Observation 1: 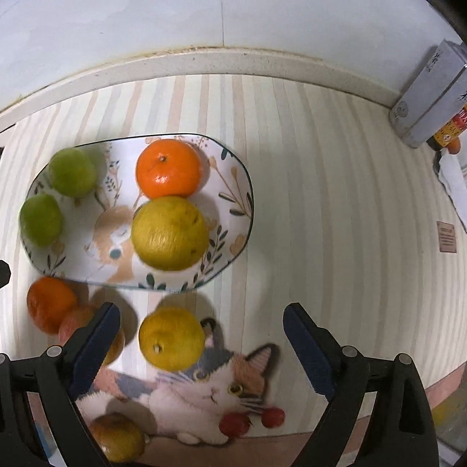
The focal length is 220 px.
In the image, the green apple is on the left.
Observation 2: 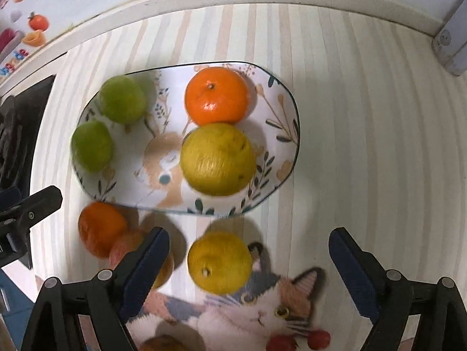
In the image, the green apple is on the left.
